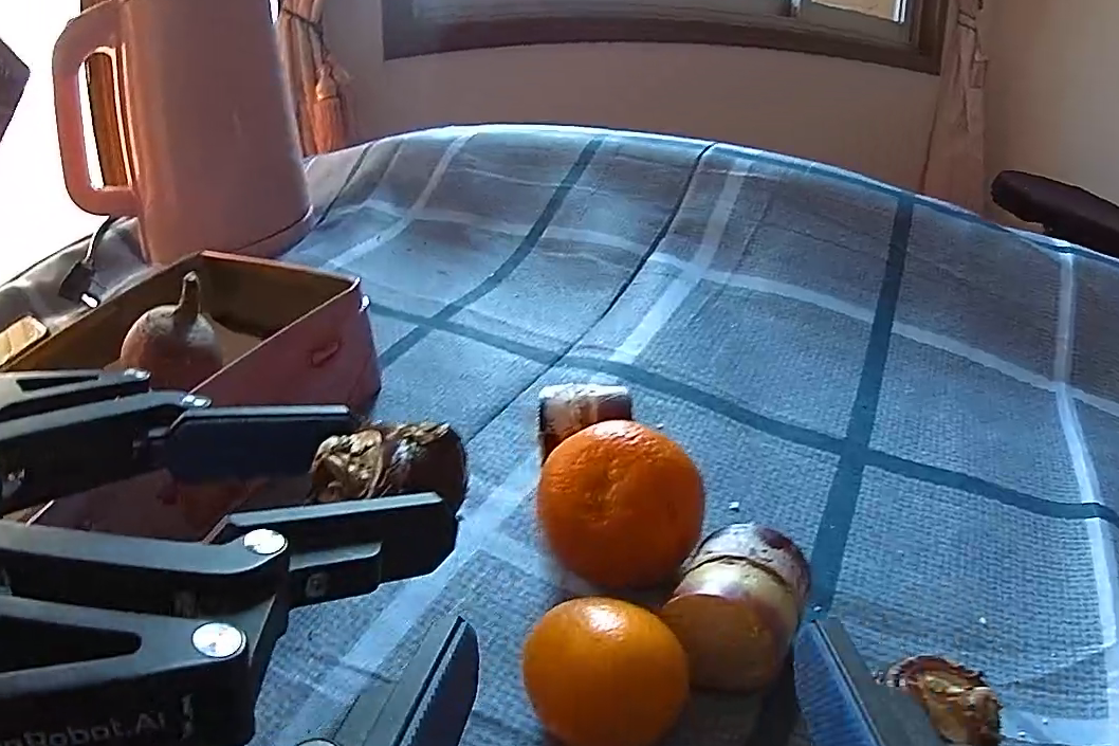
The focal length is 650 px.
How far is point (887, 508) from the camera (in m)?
0.219
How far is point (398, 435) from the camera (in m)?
0.146
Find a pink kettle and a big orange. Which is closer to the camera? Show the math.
Pink kettle: pixel (193, 38), depth ≈ 28.4 cm
Big orange: pixel (622, 501), depth ≈ 16.8 cm
Depths: 16.8 < 28.4
Closer to the camera: big orange
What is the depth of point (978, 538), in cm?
20.6
